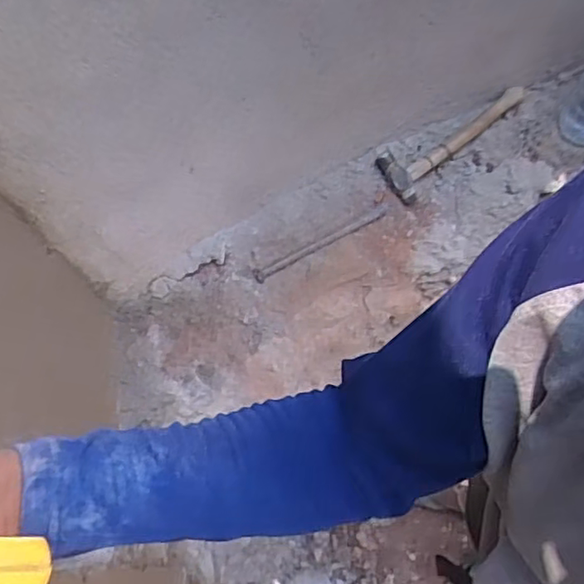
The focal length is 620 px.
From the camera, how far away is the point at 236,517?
375 mm

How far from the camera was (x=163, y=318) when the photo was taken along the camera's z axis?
1013 millimetres

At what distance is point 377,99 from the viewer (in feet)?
3.18

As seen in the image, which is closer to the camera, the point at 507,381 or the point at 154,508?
the point at 507,381

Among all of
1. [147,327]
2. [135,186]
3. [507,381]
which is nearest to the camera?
[507,381]

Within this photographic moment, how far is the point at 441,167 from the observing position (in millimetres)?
1067

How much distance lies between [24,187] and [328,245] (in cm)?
48.9

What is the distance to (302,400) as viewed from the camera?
1.376 feet

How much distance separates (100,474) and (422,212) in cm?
82.7

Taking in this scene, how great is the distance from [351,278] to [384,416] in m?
0.70

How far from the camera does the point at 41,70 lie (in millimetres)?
594

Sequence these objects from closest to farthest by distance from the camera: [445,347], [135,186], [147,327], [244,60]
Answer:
1. [445,347]
2. [244,60]
3. [135,186]
4. [147,327]

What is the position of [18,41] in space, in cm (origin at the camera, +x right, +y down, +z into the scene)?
(-24.5, -22.4, 55.9)

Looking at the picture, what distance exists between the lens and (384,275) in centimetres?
106.7

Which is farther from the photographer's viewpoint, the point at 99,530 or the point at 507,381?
the point at 99,530

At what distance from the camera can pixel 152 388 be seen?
3.258 ft

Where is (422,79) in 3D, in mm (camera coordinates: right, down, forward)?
(204, -332, 976)

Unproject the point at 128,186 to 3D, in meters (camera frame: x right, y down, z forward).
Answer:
(-0.215, -0.140, 0.824)

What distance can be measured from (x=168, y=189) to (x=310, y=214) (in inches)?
10.34

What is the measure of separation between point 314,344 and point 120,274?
14.08 inches

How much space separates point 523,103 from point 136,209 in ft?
2.31

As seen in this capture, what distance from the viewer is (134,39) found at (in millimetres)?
632

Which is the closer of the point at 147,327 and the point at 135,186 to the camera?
the point at 135,186
